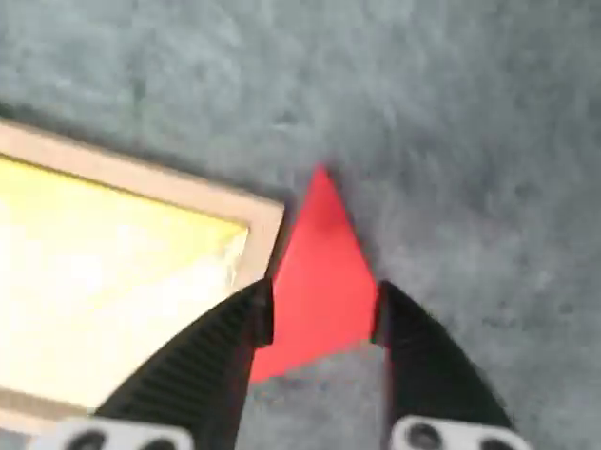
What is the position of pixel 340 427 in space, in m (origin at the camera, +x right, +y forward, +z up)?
(0.017, 0.182, -0.086)

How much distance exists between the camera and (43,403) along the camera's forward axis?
174mm

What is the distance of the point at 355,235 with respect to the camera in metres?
0.16

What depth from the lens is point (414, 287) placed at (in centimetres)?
16.2

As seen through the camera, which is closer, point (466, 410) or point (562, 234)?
point (466, 410)

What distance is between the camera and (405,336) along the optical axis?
0.337 feet

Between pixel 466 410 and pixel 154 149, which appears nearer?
pixel 466 410

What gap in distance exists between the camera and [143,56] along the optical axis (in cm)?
13.9

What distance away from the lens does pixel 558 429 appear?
0.593ft

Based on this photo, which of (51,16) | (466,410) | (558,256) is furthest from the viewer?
(558,256)

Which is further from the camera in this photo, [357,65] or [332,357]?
[332,357]

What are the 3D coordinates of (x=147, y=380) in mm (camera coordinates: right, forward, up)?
(-30, 86, -31)

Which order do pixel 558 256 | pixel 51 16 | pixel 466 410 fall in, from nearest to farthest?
1. pixel 466 410
2. pixel 51 16
3. pixel 558 256

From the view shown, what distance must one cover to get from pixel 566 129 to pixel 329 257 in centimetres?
9.1

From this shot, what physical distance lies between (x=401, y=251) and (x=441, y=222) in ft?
0.06

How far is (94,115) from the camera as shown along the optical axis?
5.70 inches

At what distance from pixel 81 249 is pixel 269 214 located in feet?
0.22

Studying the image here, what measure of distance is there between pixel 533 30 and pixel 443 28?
2.9 cm

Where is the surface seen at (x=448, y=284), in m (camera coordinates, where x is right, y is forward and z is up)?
(0.056, 0.162, -0.023)

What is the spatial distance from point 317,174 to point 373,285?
0.05 m

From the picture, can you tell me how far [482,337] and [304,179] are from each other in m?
0.09

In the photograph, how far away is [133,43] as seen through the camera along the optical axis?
0.14 meters

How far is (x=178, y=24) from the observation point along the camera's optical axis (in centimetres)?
13.6
